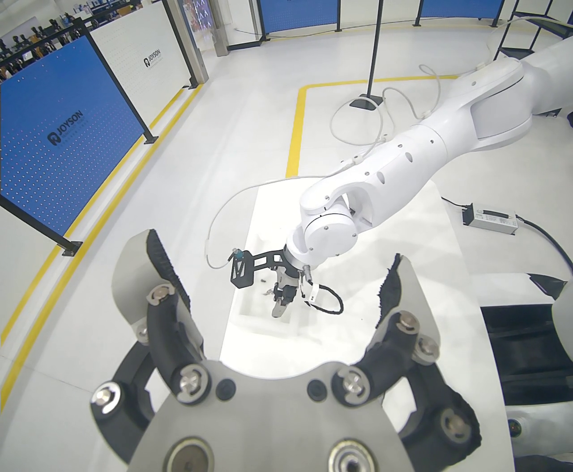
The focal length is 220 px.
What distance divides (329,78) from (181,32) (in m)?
2.180

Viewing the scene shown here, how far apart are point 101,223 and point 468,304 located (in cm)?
239.8

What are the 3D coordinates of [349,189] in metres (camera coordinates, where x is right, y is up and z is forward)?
(0.107, 0.072, 0.304)

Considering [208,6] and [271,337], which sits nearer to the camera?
[271,337]

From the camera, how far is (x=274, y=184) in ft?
2.621

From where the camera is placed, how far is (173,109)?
2.955 metres

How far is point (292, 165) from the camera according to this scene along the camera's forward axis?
5.972 ft

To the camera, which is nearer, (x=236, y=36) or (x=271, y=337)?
(x=271, y=337)

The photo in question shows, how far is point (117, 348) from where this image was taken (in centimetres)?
115.6

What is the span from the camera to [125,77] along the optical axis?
2.081 m

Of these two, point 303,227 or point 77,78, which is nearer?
point 303,227

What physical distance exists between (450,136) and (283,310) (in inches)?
16.05

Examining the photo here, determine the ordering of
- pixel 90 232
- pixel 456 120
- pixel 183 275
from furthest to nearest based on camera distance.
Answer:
pixel 90 232, pixel 183 275, pixel 456 120

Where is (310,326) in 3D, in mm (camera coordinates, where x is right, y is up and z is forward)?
(85, -207, 510)

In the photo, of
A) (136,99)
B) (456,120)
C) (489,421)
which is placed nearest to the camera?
(456,120)

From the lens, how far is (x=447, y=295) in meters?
0.495

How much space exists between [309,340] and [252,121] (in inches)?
96.91

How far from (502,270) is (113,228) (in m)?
2.689

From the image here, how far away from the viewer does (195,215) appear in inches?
65.48

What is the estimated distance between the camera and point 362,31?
11.823 feet

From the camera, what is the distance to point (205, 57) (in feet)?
13.359

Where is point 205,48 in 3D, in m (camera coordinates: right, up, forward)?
(-1.339, 3.709, 3.946)

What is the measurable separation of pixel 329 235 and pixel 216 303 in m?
1.081
